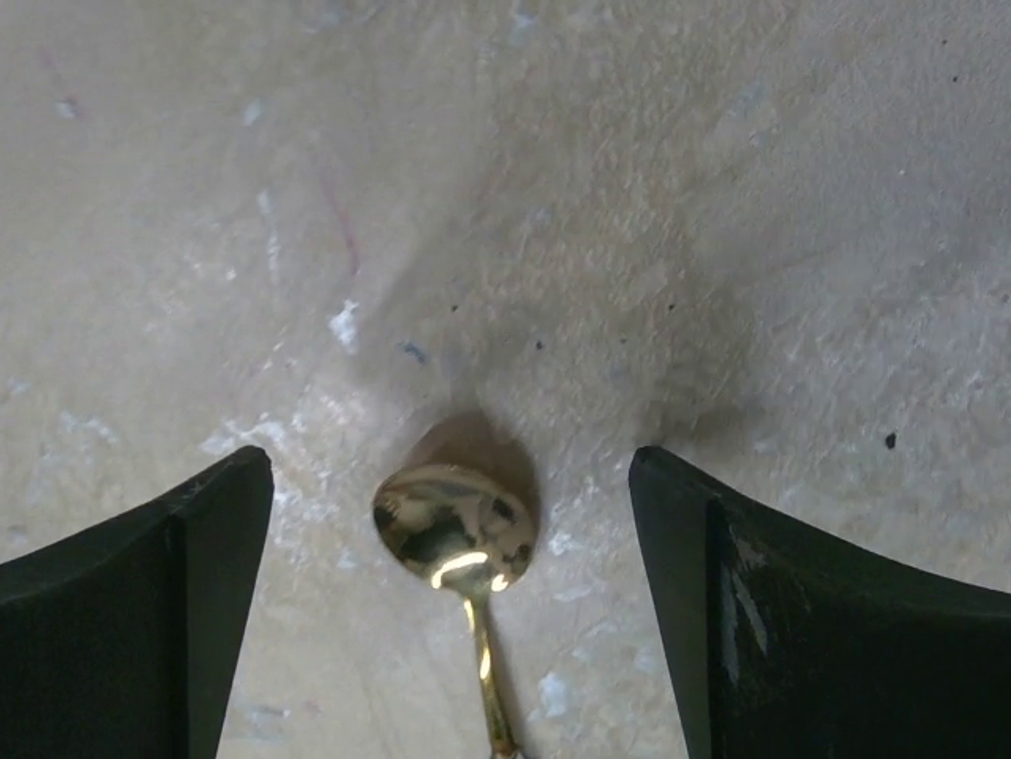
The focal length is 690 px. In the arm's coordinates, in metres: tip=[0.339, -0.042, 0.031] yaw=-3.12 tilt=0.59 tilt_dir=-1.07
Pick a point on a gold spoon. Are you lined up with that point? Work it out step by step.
Gold spoon: at (457, 528)
Spot straight below the gripper: (473, 427)
Offset right in the image ≈ 0.000 m
Offset up in the image ≈ -0.019 m
Image right, in the arm's axes = (cos(yaw), sin(yaw)) = (cos(-3.12), sin(-3.12)) = (-1.000, -0.022)
Image up, in the arm's axes = (-sin(yaw), cos(yaw)) = (0.022, -1.000)
Move = offset right × image right + offset up × image up = 0.000 × (-1.000, -0.022) + (-0.019) × (0.022, -1.000) = (0.000, 0.019) m
Target = tip + move = (0.339, -0.042) + (0.000, 0.019) = (0.339, -0.023) m
Length of the move = √(0.000² + 0.019²) = 0.019 m
Lined up (within 0.02 m)? 0.019 < 0.02, so yes
